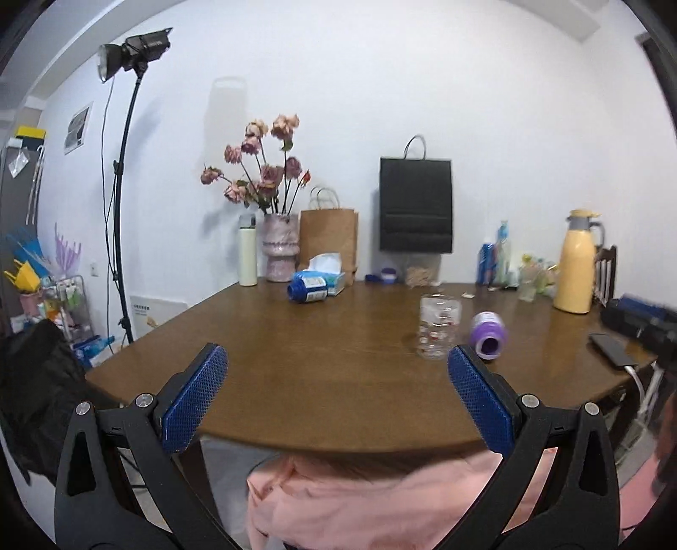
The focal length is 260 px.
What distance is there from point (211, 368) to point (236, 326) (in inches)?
17.29

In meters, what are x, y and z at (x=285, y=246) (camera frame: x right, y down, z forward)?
(-0.174, -0.077, 0.876)

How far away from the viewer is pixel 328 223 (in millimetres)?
902

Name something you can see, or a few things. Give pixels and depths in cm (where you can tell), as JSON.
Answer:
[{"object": "brown table", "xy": [295, 372], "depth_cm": 34.5}, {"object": "clear plastic cup", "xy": [438, 327]}]

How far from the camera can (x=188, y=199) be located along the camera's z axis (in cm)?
98.0

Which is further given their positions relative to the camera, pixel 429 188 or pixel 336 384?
pixel 429 188

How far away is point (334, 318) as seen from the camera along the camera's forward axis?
56.7cm

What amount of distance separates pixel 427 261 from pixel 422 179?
29.7 cm

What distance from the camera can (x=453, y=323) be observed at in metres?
0.358

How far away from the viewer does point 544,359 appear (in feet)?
1.075

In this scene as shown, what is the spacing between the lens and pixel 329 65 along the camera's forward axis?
85.0 cm

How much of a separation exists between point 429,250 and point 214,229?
840mm

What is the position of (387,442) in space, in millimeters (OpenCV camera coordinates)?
(50, 171, 212)

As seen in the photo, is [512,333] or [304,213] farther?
[304,213]

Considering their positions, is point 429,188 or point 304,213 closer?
point 429,188

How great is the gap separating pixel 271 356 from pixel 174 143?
1123mm

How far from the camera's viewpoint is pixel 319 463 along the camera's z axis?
11.24 inches

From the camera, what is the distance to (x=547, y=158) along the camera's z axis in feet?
2.762
